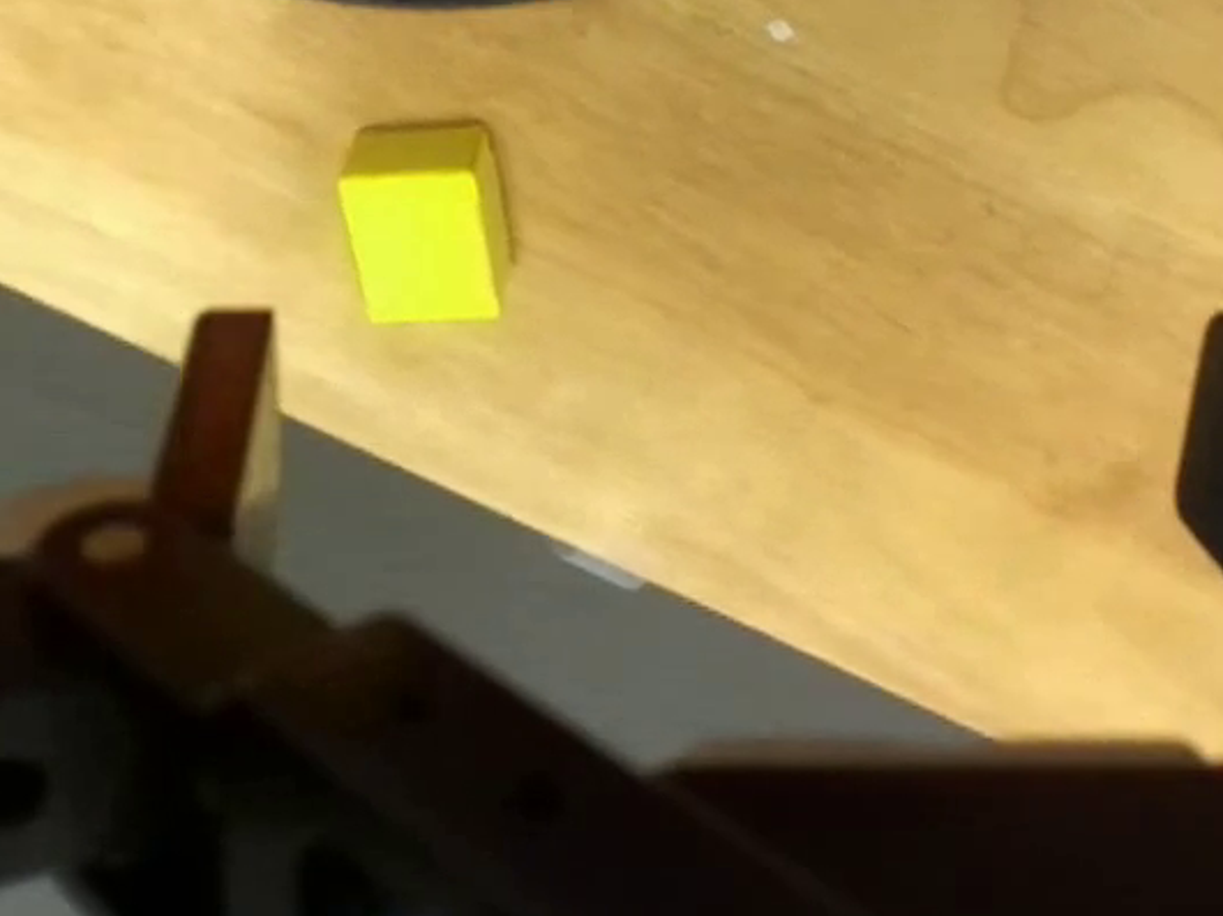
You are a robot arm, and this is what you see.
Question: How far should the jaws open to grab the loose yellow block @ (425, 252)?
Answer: About 33 mm

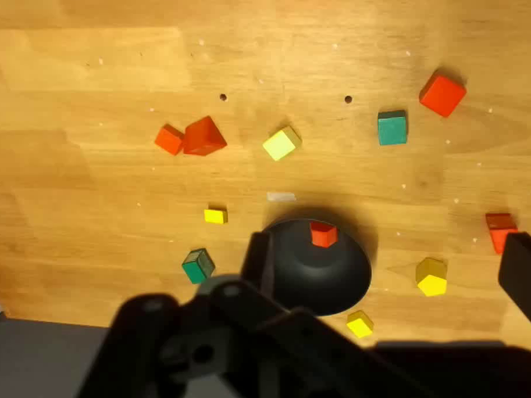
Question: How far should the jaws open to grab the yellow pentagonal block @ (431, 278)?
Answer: About 43 mm

